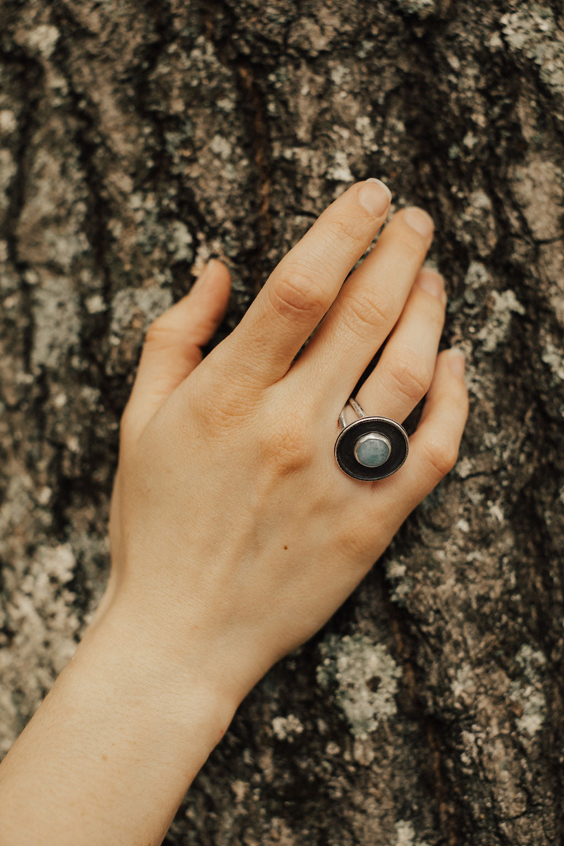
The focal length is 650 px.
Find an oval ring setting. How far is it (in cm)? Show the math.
Position in the image: (369, 445)
Opposite edges: (339, 424), (401, 465)
Size in the image = sqrt((401 - 339)^2 + (465 - 424)^2) = 74 px
Physical size ≈ 2.5 cm
Depth = focal length * physical size / size in the image = 650 * 2.5 / 74 = 22.0 cm
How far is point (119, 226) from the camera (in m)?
0.269
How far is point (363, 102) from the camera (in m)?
0.248
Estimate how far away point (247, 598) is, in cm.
22.6
